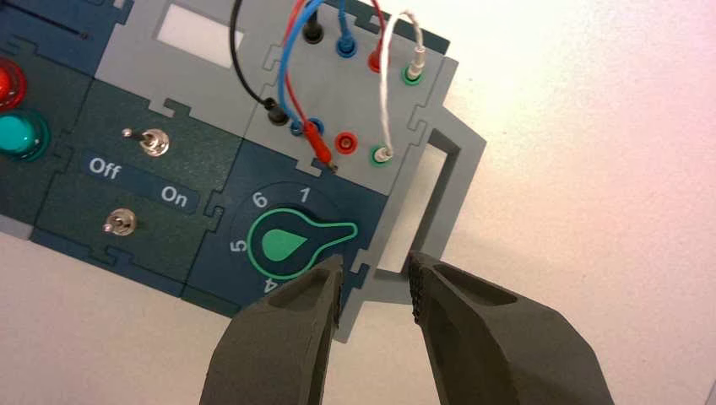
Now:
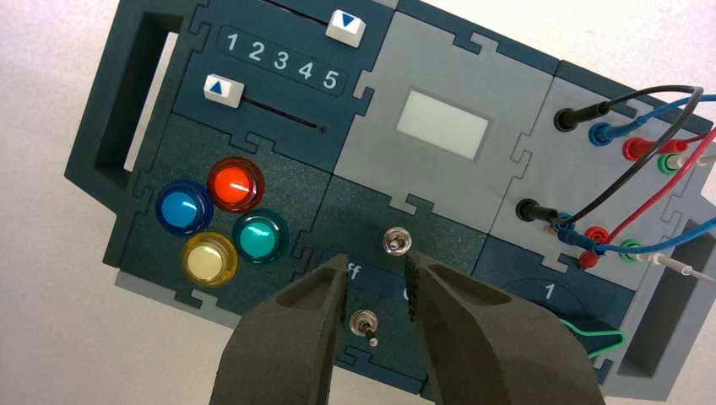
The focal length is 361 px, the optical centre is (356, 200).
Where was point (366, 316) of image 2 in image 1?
[124, 216]
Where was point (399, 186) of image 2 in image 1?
[158, 90]
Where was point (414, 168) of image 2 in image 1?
[172, 74]
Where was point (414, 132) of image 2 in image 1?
[172, 42]
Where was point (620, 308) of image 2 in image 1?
[373, 213]
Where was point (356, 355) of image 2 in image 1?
[117, 256]
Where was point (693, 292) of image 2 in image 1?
[443, 194]
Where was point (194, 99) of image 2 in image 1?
out of view
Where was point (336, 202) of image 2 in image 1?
[97, 104]
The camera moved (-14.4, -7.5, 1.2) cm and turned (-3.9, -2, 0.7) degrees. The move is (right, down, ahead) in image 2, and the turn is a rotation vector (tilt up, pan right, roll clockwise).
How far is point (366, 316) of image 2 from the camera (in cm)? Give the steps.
Match in image 1: (124, 216)
Lens distortion: small
Without the rotation = (124, 216) rotated by (3.9, 2, -0.7) degrees = (142, 194)
Disparity in x = 142 - 366 = -224 px
Pixels from centre = 142 - 356 = -214 px
Depth = (focal length × move right - pixels from centre × move ahead) / disparity = (361 × (-14.4) - (-214) × 1.2) / (-224) = (-5198.4 - (-256.8)) / (-224) = -4941.6 / (-224) = 22.1 cm
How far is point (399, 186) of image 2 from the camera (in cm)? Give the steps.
Match in image 1: (158, 90)
Lens distortion: small
Without the rotation = (158, 90) rotated by (3.9, 2, -0.7) degrees = (168, 67)
Disparity in x = 168 - 399 = -231 px
Pixels from centre = 168 - 356 = -188 px
Depth = (focal length × move right - pixels from centre × move ahead) / disparity = (361 × (-14.4) - (-188) × 1.2) / (-231) = (-5198.4 - (-225.6)) / (-231) = -4972.8 / (-231) = 21.5 cm
